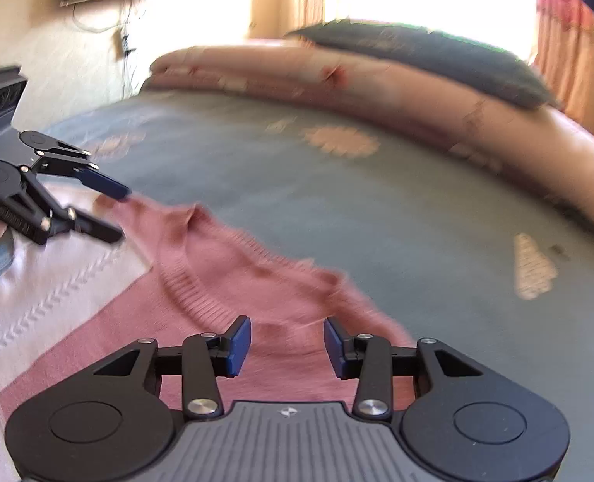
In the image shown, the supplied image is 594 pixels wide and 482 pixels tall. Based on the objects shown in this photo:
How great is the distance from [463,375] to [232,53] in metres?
0.98

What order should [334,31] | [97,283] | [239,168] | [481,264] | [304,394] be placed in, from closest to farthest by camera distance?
[304,394] → [97,283] → [481,264] → [239,168] → [334,31]

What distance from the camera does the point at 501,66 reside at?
408 mm

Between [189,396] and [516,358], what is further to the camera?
[516,358]

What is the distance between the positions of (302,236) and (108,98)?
5.999 feet

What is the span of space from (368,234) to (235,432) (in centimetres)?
26.1

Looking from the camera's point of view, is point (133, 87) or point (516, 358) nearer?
point (516, 358)

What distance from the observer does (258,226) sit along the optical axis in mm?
288

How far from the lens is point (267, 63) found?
0.69 meters

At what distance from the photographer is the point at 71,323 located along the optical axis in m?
0.17

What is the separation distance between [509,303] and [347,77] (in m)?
0.56

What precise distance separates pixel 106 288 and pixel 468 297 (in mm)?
322

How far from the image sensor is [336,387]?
158 millimetres

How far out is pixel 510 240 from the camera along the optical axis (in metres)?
0.31

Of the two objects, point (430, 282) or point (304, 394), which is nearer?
point (304, 394)

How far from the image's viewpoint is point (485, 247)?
29.0cm

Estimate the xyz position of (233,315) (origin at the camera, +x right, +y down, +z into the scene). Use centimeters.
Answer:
(-4.5, 5.3, 19.7)

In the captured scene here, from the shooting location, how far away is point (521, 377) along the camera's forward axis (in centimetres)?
16.0

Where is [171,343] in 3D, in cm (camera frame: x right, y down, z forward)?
(-8.6, 7.0, 17.6)

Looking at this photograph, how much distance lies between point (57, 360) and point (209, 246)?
168 mm

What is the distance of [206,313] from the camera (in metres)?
0.20

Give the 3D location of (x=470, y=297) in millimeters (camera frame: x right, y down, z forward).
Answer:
(160, 49, 227)

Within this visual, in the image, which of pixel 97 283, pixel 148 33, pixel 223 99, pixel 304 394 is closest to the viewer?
pixel 304 394
